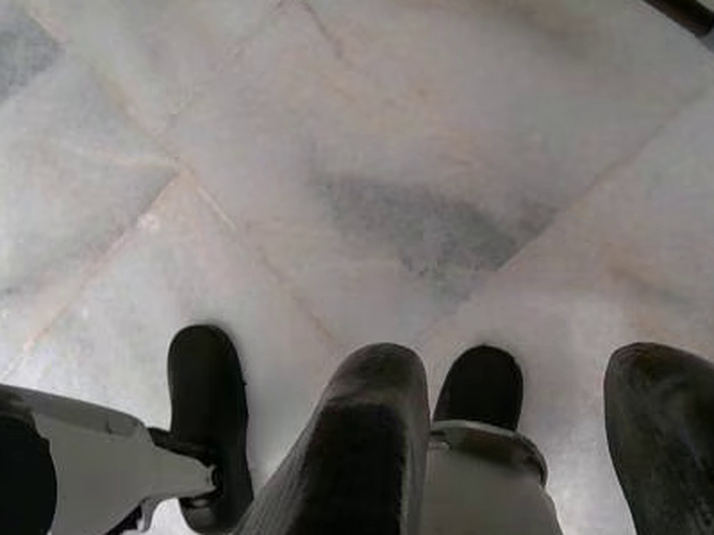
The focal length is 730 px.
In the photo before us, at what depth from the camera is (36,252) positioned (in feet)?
2.471

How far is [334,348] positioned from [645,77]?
365 mm

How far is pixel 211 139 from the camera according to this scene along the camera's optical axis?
713 millimetres

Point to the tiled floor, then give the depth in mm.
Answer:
(386, 131), 671 mm

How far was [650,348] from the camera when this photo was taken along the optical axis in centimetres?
9.2

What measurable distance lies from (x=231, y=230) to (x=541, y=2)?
0.351 meters

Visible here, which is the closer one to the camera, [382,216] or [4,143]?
[382,216]

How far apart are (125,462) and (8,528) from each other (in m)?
0.127

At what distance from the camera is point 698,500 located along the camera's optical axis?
0.064 metres

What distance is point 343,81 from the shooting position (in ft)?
2.248

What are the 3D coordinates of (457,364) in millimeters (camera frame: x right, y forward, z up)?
(90, 631, -86)

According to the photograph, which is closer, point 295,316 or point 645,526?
point 645,526

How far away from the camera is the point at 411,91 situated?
0.668m

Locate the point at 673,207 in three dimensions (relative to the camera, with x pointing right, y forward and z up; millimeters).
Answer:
(275, 608, 52)

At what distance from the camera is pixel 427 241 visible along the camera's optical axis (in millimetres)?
655

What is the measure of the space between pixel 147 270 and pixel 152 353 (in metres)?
0.081

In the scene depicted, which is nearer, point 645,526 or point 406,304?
point 645,526

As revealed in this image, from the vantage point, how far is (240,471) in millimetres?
669
